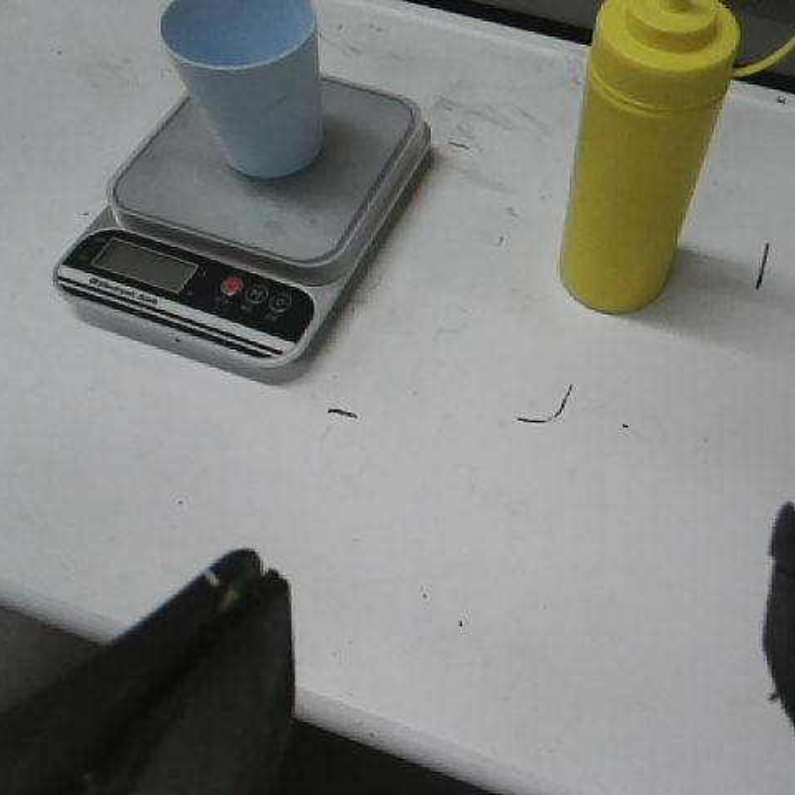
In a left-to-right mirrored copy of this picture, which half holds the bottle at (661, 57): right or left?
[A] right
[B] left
B
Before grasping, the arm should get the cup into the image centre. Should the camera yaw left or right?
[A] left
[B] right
A
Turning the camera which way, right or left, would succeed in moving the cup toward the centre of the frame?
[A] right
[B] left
B
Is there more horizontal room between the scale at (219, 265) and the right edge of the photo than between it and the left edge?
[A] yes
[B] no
A
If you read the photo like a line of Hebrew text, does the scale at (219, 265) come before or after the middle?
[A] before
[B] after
B
